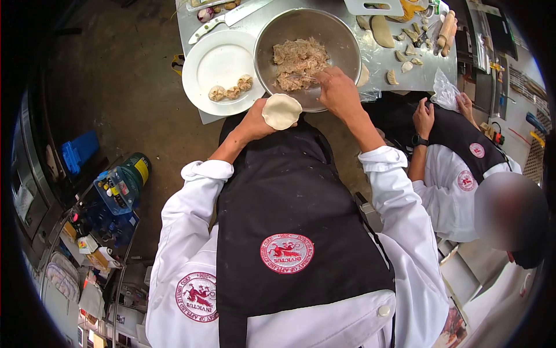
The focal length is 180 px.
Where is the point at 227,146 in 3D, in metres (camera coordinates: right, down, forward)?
(-0.126, -0.061, 0.369)

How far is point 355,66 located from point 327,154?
0.940 ft

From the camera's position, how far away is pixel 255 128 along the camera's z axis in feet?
1.22

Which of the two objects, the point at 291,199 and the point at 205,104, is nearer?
the point at 291,199

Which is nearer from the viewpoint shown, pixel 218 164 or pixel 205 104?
pixel 218 164

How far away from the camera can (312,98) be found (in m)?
0.49

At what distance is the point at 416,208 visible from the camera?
10.21 inches

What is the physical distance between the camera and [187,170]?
349mm

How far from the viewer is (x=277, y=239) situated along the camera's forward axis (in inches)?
8.39

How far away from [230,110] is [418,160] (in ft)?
2.15

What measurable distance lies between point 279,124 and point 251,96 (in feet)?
0.57

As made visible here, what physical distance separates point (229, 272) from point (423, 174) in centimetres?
70.4

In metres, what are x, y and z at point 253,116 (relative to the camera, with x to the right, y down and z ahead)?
(-0.071, -0.124, 0.366)

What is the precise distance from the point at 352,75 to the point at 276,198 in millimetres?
394

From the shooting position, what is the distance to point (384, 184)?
330 millimetres

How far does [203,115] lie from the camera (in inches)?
18.98

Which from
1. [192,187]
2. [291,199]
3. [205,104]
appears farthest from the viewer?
[205,104]

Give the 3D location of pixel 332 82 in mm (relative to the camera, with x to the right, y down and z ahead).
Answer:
(96, -189, 324)

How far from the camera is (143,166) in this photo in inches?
46.52

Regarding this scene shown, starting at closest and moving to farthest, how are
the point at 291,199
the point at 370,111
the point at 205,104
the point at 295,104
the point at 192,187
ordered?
1. the point at 291,199
2. the point at 192,187
3. the point at 295,104
4. the point at 205,104
5. the point at 370,111

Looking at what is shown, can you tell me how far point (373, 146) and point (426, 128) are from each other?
14.98 inches

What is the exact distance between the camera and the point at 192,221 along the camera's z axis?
294 millimetres

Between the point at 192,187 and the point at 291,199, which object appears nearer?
the point at 291,199
